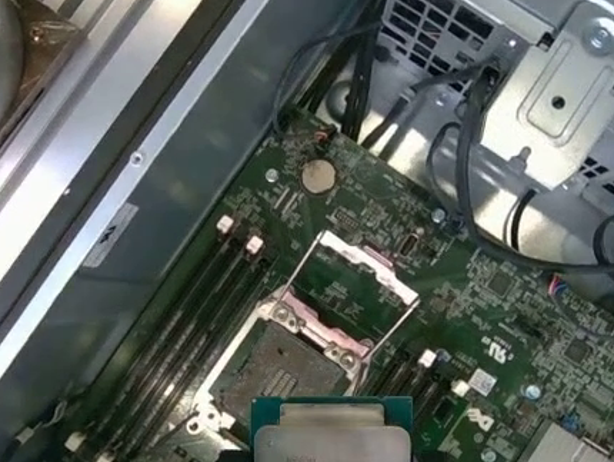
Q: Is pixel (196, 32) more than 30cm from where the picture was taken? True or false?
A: False
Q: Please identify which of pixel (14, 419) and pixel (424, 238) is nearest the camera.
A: Pixel (14, 419)
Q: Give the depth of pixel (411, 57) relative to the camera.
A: 34.5cm
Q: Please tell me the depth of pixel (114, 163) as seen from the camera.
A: 18.7cm
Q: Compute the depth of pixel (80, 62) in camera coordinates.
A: 37.2cm
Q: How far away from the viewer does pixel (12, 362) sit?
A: 18.3cm
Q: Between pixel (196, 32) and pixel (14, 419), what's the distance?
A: 19.8cm
